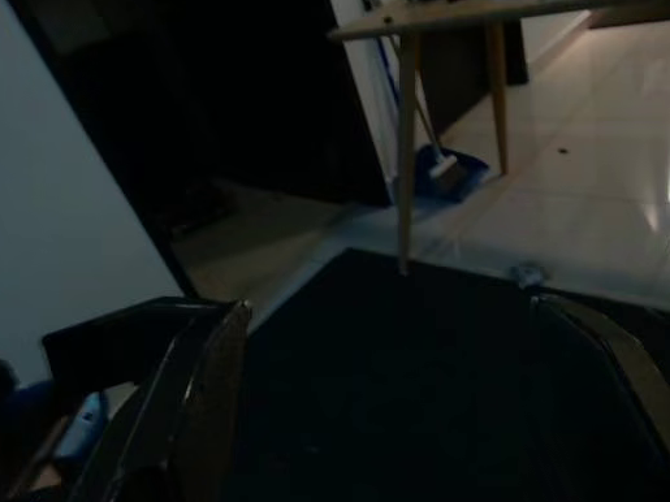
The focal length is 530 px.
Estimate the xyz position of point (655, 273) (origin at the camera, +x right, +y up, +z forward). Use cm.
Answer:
(71.4, -5.0, 117.0)

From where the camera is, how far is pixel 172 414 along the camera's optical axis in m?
0.075

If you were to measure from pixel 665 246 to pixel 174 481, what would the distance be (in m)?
1.404

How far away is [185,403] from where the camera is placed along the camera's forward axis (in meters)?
0.077

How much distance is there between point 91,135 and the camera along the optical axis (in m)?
1.131

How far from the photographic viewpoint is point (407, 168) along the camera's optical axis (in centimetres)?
129.7

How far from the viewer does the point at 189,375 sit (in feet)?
0.271

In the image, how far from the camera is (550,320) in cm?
10.4

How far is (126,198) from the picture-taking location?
1209 mm

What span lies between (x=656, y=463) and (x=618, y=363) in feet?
0.048

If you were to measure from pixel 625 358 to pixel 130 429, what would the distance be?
72mm

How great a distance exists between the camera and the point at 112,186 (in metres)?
1.182

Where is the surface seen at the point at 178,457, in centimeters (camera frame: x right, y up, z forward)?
(-2.1, -2.7, 7.2)

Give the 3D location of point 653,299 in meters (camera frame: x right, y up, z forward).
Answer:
(0.675, -0.103, 1.112)

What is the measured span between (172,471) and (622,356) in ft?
0.218

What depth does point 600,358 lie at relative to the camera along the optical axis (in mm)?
80
